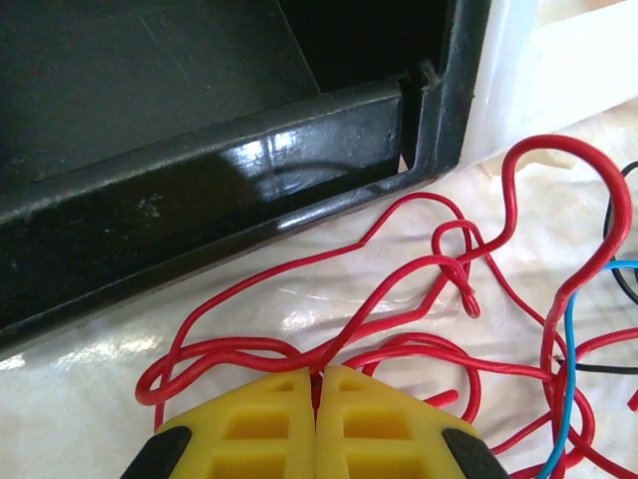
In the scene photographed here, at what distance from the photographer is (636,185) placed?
146 mm

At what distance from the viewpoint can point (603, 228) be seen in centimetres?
13.9

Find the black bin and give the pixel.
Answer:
[200, 199]

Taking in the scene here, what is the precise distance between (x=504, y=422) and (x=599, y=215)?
8.2 centimetres

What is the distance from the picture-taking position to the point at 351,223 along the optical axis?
0.386 feet

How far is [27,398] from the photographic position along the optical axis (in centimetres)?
9.2

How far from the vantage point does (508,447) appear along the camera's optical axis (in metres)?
0.114

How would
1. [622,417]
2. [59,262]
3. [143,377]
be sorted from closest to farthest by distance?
[59,262]
[143,377]
[622,417]

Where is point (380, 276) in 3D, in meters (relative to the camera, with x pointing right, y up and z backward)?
(0.020, -0.010, -0.117)

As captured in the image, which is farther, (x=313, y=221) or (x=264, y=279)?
(x=264, y=279)

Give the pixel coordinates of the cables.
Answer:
[457, 271]

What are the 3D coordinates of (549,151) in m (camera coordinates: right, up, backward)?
(0.085, 0.033, -0.140)

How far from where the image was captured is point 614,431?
0.124 m

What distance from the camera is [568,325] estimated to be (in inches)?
4.34

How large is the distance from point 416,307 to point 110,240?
0.085 m

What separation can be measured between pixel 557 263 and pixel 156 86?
13.9 centimetres

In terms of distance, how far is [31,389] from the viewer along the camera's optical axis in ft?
0.302

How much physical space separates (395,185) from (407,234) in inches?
1.47

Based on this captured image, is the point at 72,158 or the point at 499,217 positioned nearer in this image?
the point at 72,158
